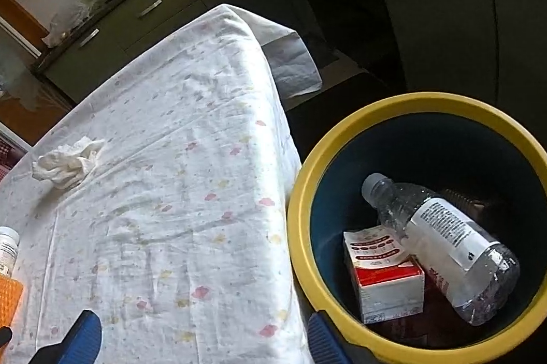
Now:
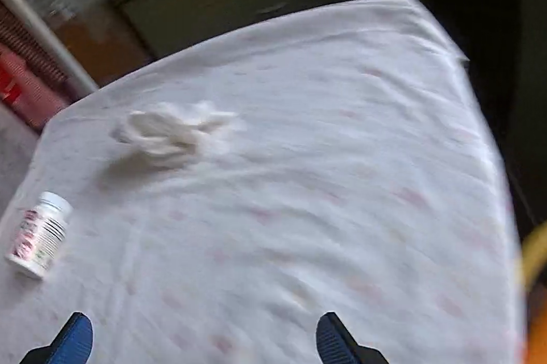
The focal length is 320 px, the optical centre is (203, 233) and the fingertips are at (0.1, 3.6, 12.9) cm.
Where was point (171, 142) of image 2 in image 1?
[65, 170]
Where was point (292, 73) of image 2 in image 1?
[142, 98]
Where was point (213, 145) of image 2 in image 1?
[91, 164]
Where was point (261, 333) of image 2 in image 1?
[112, 254]
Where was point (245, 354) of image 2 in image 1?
[105, 270]
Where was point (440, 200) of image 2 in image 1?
[209, 140]
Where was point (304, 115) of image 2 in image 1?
[143, 124]
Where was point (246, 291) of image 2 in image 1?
[105, 237]
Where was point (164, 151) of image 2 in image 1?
[62, 176]
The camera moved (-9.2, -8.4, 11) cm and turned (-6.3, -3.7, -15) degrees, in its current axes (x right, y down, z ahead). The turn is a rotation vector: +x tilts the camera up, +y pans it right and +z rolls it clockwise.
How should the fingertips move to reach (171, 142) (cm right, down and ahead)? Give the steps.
Same point in image 1: (65, 170)
Lens distortion: too large to triangulate
Depth by eye ≈ 25.2 cm
Right of the camera ≈ -2.6 cm
Down from the camera ≈ -7.4 cm
From the fingertips = (right, down, depth) - fingertips = (-2.6, -7.4, 25.2) - (0.1, 3.6, 12.9) = (-2.7, -11.0, 12.3) cm
Between the fingers? no
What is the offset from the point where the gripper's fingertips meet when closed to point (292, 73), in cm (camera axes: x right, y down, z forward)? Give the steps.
Same point in image 1: (142, 98)
Lens distortion: too large to triangulate
Depth by eye ≈ 27.9 cm
Right of the camera ≈ 8.9 cm
Down from the camera ≈ -15.9 cm
From the fingertips = (right, down, depth) - fingertips = (8.9, -15.9, 27.9) - (0.1, 3.6, 12.9) = (8.8, -19.5, 15.0) cm
Between the fingers? no
